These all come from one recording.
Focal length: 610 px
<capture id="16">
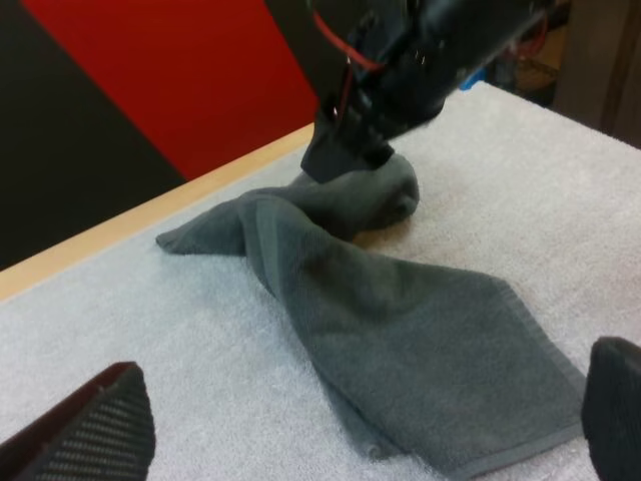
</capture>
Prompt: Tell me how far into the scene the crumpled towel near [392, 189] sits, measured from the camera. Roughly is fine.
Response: 59 cm

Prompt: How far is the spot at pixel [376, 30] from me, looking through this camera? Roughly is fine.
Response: 35 cm

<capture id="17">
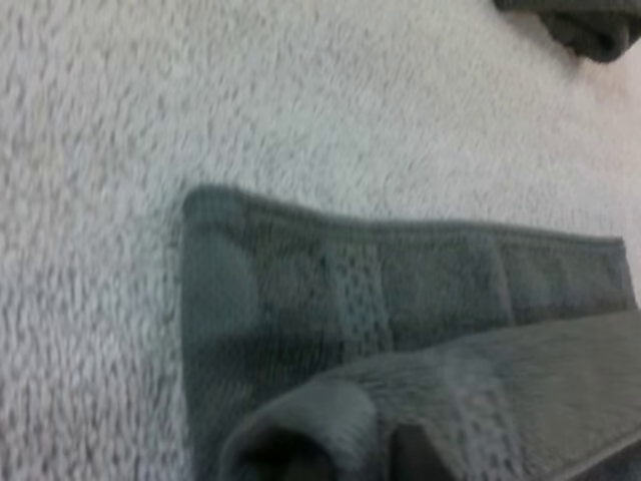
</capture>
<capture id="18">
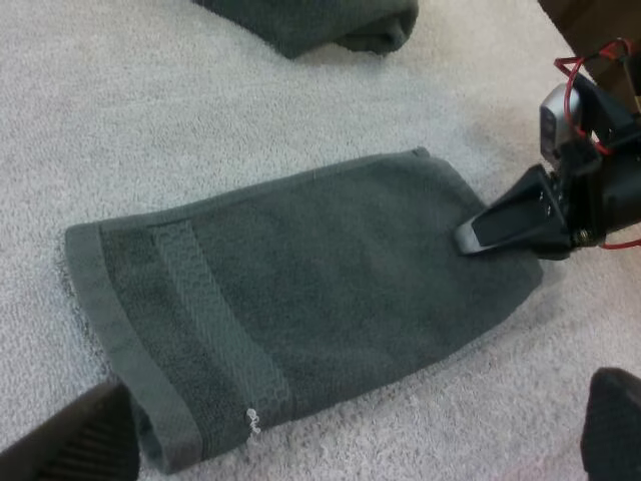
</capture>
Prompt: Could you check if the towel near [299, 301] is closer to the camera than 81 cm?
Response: Yes

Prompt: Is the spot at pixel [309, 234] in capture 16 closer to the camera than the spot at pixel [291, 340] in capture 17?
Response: No

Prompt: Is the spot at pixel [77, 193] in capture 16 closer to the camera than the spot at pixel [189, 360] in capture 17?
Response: No

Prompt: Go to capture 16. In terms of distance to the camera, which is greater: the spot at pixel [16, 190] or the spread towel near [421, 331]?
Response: The spot at pixel [16, 190]

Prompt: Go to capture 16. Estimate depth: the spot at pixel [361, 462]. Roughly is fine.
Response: 44 cm

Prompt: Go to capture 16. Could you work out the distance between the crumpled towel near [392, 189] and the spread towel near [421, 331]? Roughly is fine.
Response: 15 cm

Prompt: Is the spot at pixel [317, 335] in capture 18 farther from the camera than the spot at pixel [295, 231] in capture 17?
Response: Yes

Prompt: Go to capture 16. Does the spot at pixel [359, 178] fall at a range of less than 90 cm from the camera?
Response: Yes

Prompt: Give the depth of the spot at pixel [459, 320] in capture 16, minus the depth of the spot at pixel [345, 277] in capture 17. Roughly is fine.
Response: 38 cm

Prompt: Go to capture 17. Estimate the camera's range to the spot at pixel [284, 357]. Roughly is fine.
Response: 12 cm

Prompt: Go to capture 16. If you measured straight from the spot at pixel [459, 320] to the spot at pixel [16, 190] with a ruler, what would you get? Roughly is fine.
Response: 72 cm

